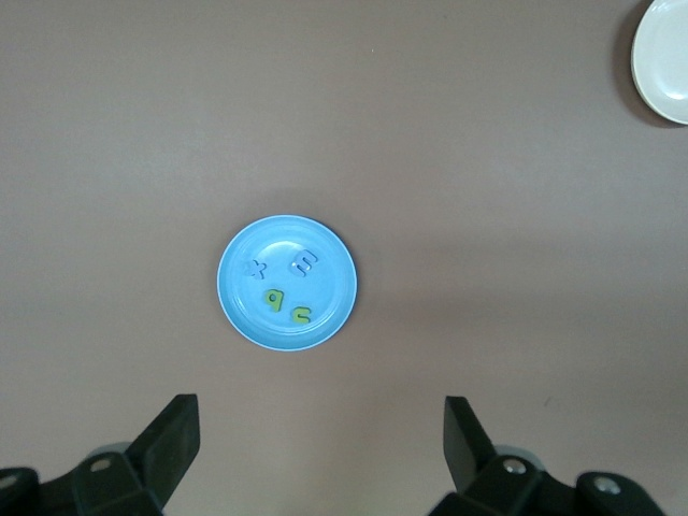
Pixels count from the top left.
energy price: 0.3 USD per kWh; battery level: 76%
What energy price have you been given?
0.3 USD per kWh
need distance the blue plate near (328,274) to the spot at pixel (436,363)
Reply in plain English.
The blue plate near (328,274) and the spot at pixel (436,363) sit about 22.1 cm from each other.
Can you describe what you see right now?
I see a blue plate with small blue and green letters on it, part of a white dish at the top right, and two black gripper fingers at the bottom.
Along the viewing direction, how far away is the spot at pixel (37,452)? Reply in plain English.
The depth of the spot at pixel (37,452) is 65.0 cm.
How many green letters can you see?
Two
Distance of the blue plate near (328,274) from camera < 28 cm?
No.
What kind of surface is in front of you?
A plain, smooth greyish-beige surface
If I'm looking through this camera, how far away is the spot at pixel (406,151)? Reply in plain English.
The spot at pixel (406,151) sits 60.0 cm from the camera.
